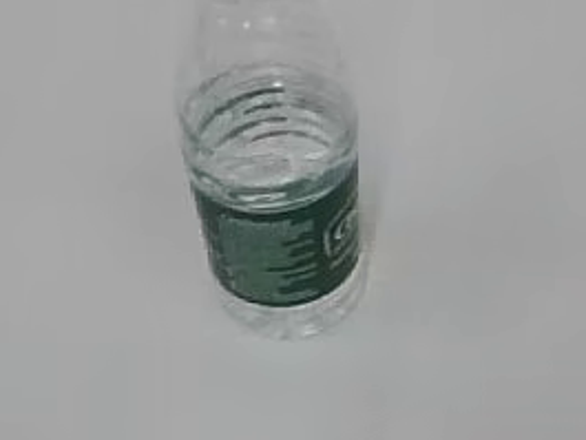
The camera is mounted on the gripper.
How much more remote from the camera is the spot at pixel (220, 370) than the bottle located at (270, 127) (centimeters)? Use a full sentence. The extra depth of the spot at pixel (220, 370) over the bottle located at (270, 127) is 6.2 cm.
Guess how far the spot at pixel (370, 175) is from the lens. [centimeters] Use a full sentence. The depth of the spot at pixel (370, 175) is 47.3 cm.
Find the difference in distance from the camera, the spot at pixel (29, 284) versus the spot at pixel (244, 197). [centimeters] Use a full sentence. In this image, the spot at pixel (29, 284) is behind the spot at pixel (244, 197) by roughly 8.9 cm.
